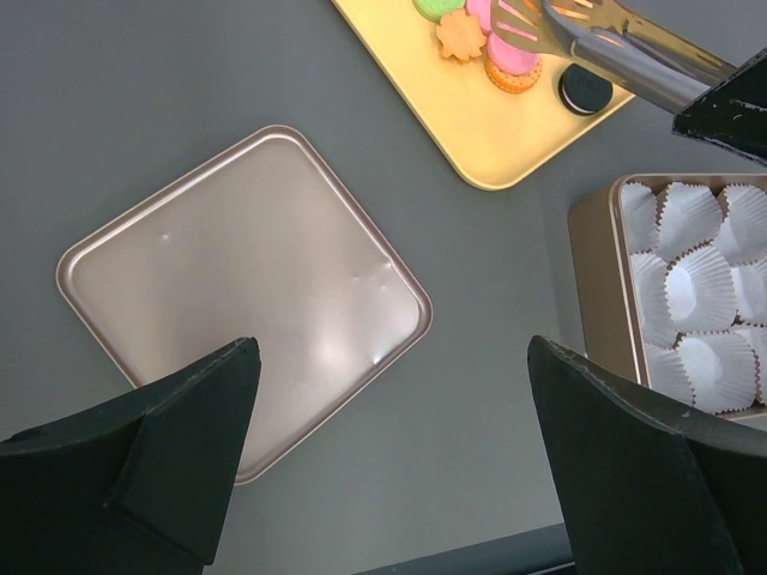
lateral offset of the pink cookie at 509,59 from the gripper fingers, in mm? 92 millimeters right
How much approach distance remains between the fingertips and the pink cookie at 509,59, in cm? Roughly 29.7 centimeters
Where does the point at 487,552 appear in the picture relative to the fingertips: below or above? Below
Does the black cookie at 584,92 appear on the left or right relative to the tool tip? Right
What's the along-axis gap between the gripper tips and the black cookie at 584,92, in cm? Roughly 29.7 centimeters
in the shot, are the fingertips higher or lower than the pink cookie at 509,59 Lower
